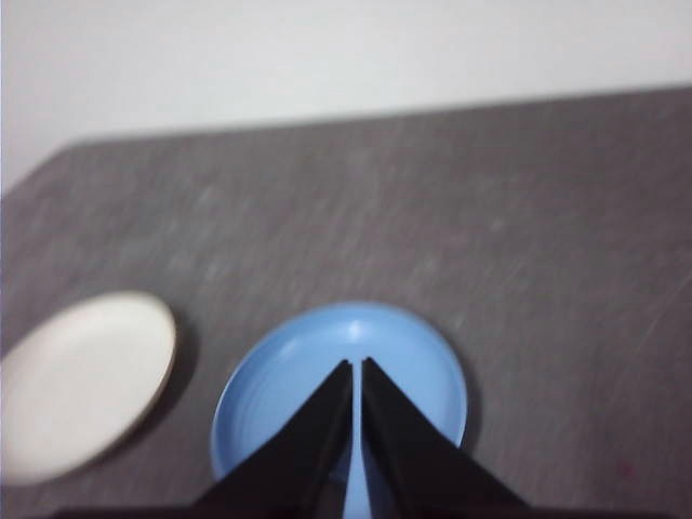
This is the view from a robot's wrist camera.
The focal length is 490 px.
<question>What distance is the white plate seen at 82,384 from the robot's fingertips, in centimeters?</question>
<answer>It's 44.5 cm.</answer>
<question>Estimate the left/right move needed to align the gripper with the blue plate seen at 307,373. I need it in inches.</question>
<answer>1.6 in left, more or less.</answer>
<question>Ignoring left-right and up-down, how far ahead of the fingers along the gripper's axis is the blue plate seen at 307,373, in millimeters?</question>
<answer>Looks like 260 mm.</answer>
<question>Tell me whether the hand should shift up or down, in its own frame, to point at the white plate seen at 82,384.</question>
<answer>It's down in the gripper's frame.</answer>
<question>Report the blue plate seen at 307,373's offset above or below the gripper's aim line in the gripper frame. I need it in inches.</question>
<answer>The gripper should go 7.1 in down.</answer>
